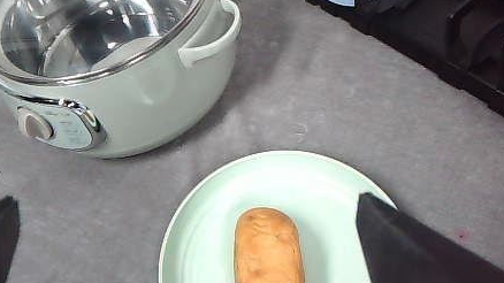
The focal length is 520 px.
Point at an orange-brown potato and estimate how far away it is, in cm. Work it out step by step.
Pixel: (269, 267)
Endpoints: (235, 271), (301, 264)
Size in pixels = √((301 - 235)² + (271 - 264)²) = 66 px
Actual size ≈ 4.9 cm
Depth = focal length · actual size / size in pixels = 520 · 4.9 / 66 = 38.6 cm
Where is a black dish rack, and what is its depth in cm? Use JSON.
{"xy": [455, 32], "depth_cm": 48.3}
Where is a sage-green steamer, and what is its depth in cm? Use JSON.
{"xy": [155, 100], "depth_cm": 46.1}
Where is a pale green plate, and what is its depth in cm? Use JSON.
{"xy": [201, 262], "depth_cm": 44.1}
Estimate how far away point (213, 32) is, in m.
0.470
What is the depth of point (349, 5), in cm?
56.0
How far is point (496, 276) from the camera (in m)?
0.087
